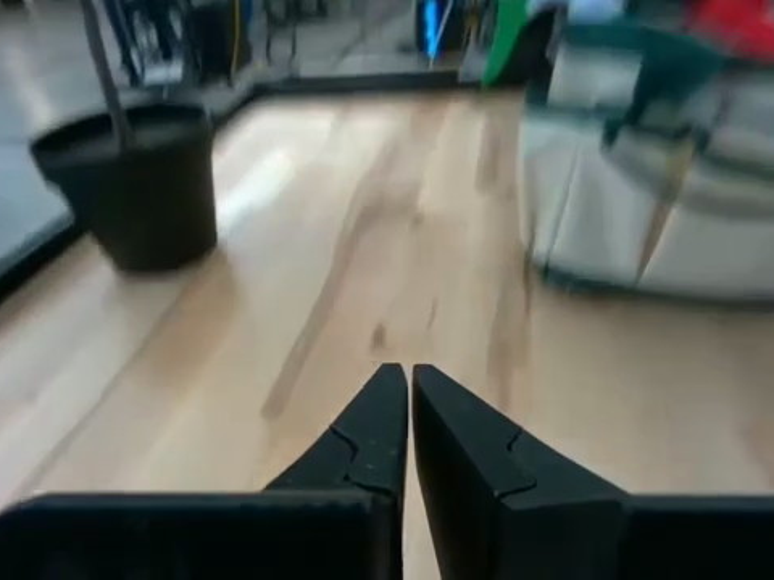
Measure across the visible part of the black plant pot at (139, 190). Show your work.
Actual size ≈ 10.1 cm
Edge pixels: (69, 205), (212, 176)
Apparent size = √((212 - 69)² + (205 - 176)²) = 146 px
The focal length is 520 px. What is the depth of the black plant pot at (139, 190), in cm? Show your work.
Depth = focal length · actual size / apparent size = 520 · 10.1 / 146 = 36.0 cm
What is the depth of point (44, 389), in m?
0.33
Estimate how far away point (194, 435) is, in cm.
29.0
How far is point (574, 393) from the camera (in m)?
0.28
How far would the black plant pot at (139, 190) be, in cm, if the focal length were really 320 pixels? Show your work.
Depth = focal length · actual size / apparent size = 320 · 10.1 / 146 = 22.1 cm
